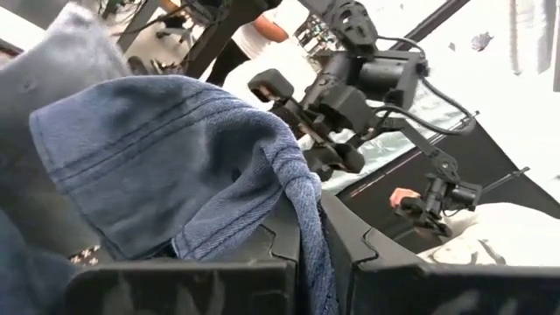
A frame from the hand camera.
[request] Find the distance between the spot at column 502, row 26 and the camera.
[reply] 298.4 centimetres
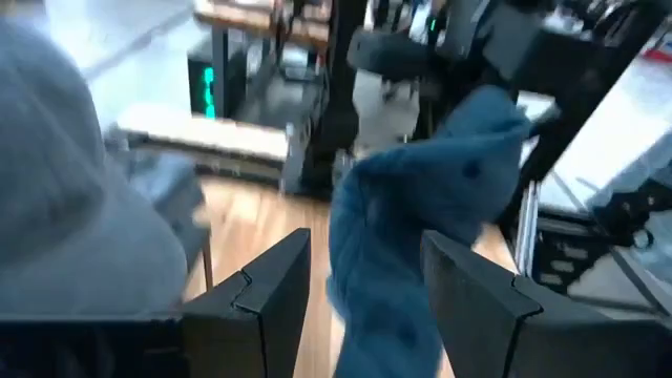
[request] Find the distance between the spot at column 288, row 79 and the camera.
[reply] 264.0 centimetres
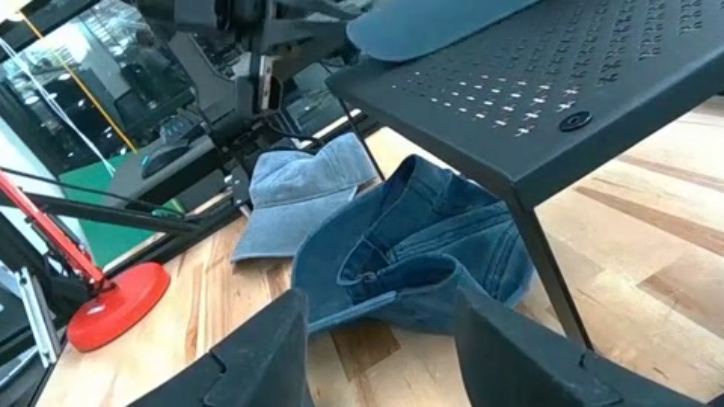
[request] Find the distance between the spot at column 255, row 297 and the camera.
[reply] 50.8 centimetres
